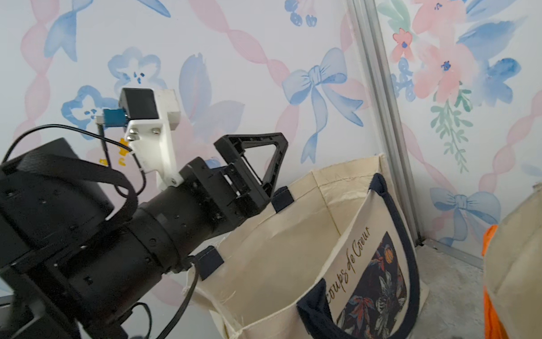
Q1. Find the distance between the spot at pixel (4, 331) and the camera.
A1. ~19.3 cm

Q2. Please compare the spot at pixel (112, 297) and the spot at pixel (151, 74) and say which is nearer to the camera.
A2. the spot at pixel (112, 297)

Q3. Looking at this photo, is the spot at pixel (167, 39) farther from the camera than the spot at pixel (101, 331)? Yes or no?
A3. yes

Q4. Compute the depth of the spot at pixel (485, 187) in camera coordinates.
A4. ~45.4 cm

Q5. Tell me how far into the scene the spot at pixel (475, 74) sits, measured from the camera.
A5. ~40.9 cm

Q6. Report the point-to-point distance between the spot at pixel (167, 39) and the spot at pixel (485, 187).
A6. ~53.2 cm

